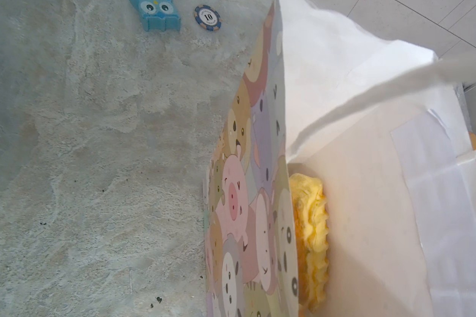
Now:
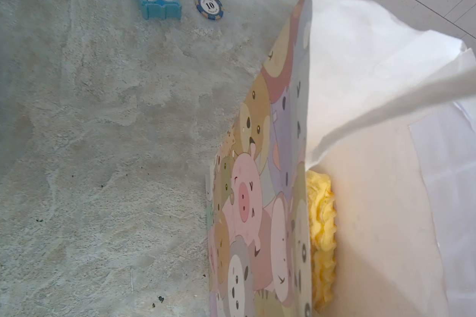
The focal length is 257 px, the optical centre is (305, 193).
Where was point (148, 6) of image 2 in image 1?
[148, 18]
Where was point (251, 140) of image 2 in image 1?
[237, 142]
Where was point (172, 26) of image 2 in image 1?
[171, 37]
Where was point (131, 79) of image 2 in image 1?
[132, 88]
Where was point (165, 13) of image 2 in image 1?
[165, 25]
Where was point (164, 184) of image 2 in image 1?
[162, 189]
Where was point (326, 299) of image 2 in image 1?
[319, 299]
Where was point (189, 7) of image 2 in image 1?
[188, 19]
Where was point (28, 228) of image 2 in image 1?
[32, 231]
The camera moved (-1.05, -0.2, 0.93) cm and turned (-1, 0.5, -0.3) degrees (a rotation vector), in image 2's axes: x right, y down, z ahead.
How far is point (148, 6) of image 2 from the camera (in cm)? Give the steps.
Match in image 1: (148, 18)
Lens distortion: small, but non-square pixels can throw off triangulation
Depth by eye ≈ 31.6 cm
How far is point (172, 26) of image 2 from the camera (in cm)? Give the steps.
Match in image 1: (171, 37)
Lens distortion: small, but non-square pixels can throw off triangulation
Depth by eye ≈ 33.9 cm
